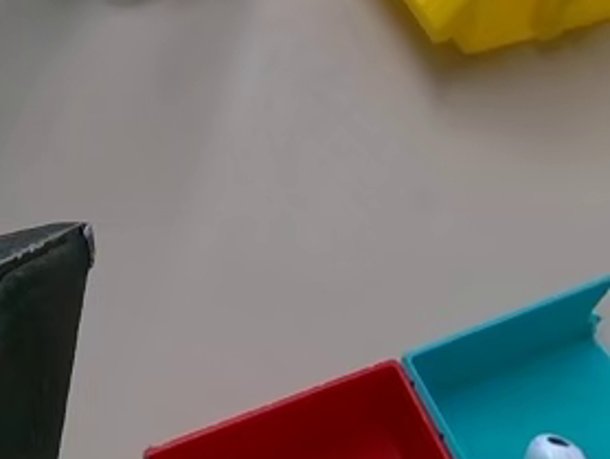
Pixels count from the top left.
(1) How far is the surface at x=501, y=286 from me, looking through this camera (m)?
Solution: 0.284
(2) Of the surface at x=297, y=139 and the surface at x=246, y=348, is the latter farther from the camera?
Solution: No
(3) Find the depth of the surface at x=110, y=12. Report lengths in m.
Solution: 0.363
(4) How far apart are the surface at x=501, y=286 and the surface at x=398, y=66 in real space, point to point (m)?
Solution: 0.108
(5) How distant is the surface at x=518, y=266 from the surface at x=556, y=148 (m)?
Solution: 0.059
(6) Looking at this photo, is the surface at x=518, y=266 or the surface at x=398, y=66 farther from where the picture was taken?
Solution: surface at x=398, y=66
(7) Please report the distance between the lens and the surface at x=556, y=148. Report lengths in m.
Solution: 0.323
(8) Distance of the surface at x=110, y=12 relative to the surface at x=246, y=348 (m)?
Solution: 0.173
